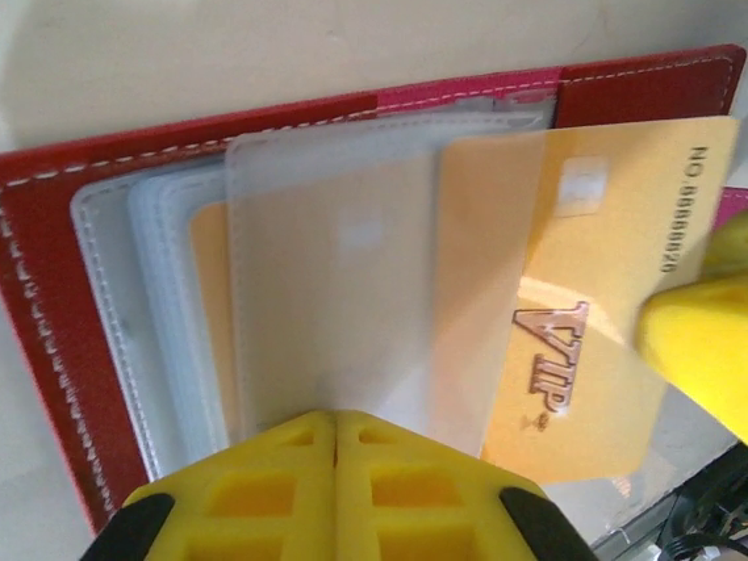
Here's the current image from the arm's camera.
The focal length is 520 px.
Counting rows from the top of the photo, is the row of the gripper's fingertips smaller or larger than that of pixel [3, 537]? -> smaller
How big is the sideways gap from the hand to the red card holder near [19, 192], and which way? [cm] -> left 3.7 cm
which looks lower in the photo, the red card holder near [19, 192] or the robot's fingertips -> the robot's fingertips
